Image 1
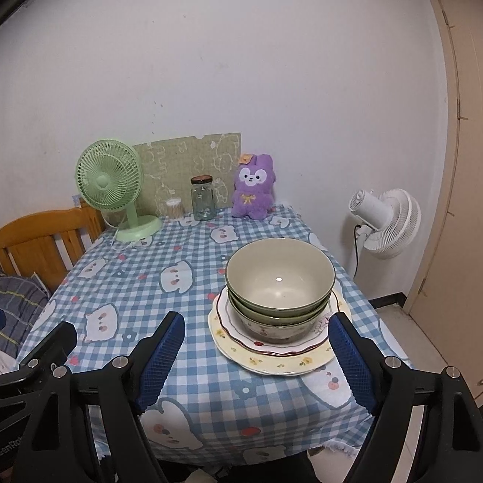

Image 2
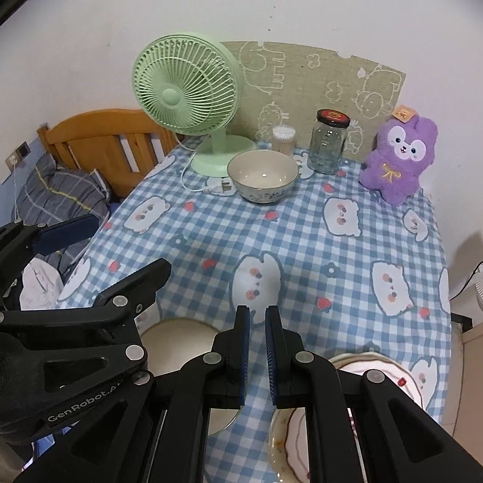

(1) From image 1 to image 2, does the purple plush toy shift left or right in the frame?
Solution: right
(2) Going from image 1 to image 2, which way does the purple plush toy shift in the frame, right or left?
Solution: right
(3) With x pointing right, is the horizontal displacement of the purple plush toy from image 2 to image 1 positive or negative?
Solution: negative
